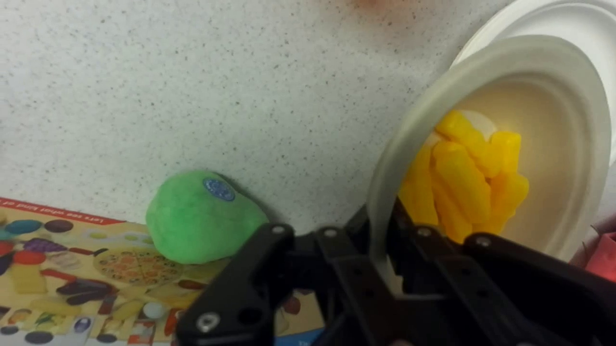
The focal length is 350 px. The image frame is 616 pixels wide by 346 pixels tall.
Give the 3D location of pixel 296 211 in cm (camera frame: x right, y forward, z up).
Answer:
(-1.0, 29.3, -3.2)

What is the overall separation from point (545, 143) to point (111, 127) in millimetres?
265

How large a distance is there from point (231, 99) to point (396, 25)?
0.124 m

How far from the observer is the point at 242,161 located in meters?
0.267

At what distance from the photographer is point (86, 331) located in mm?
185

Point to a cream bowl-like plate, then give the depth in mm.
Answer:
[553,144], 181 mm

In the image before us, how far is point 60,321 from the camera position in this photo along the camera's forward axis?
186mm

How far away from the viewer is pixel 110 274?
224 millimetres

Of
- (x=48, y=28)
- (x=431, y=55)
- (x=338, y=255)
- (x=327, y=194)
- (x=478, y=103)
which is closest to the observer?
(x=338, y=255)

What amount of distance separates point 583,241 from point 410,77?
0.810ft

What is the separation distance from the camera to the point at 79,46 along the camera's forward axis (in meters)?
0.218

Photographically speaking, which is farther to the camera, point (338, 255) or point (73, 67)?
point (73, 67)

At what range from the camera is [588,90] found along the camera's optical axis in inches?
6.18

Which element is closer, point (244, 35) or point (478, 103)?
point (478, 103)

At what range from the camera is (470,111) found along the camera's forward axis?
176 mm

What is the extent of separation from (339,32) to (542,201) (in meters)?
0.160

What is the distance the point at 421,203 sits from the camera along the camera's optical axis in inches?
6.90

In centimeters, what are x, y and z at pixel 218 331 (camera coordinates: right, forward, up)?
(-2.1, 8.2, -3.7)
